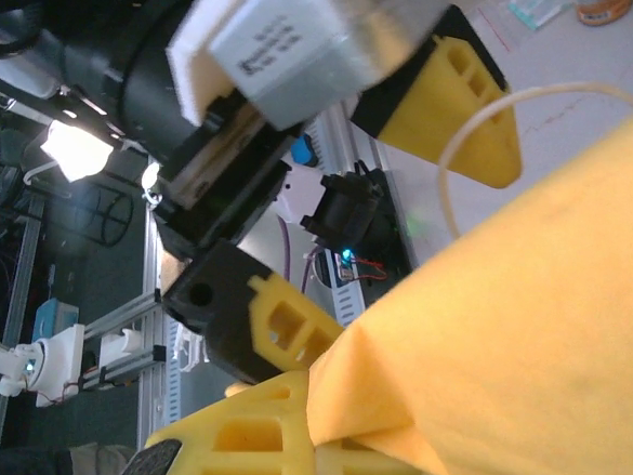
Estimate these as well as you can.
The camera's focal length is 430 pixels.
further back: the point at (48, 444) or the point at (119, 48): point at (48, 444)
farthest of the point at (119, 225) and the point at (182, 294): point at (119, 225)
range to the point at (107, 457) (cm): 98.2
